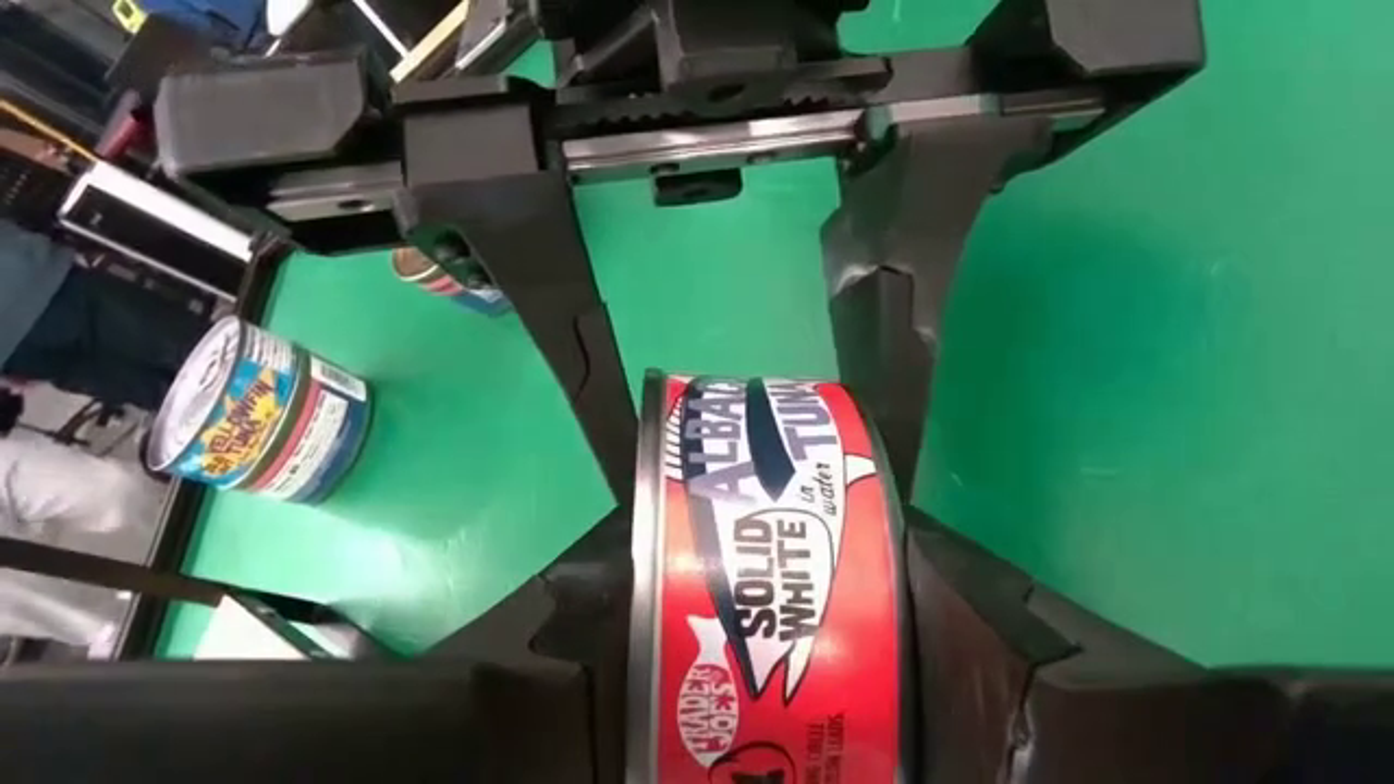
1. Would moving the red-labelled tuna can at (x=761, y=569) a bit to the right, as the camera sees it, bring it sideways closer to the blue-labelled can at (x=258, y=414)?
No.
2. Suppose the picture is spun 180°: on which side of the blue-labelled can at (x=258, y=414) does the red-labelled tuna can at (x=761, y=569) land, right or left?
Left.
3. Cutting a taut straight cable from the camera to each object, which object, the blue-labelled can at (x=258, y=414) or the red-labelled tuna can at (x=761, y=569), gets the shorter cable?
The red-labelled tuna can.
